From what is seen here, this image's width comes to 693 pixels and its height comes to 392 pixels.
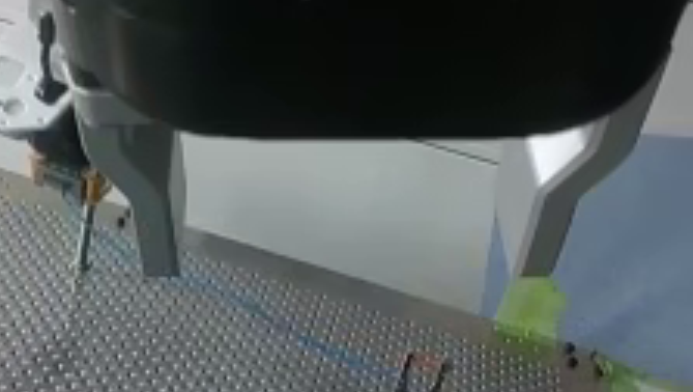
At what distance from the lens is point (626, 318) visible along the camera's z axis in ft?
4.145

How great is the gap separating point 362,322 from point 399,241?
1.852 feet

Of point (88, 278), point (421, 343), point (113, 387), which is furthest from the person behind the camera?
point (421, 343)

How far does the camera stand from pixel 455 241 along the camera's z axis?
1.556 metres

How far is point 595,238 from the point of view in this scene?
1.359 metres

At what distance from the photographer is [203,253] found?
3.451 feet

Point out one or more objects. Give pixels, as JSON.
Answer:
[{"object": "cable", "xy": [334, 350]}]

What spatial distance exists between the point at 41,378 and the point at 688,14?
1184mm

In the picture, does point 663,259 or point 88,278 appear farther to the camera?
point 663,259

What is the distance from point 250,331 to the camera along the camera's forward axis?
0.938 m

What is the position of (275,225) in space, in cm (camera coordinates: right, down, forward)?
(-12.1, 5.0, 158.8)

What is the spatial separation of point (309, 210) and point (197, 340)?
68.6 cm

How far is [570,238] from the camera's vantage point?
1.362 metres

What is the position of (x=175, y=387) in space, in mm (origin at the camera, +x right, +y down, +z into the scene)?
(-151, 170, 823)

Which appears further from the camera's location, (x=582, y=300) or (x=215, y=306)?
(x=582, y=300)

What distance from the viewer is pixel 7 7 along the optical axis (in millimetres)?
1528

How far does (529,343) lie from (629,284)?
29.4cm

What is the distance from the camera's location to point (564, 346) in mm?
1081
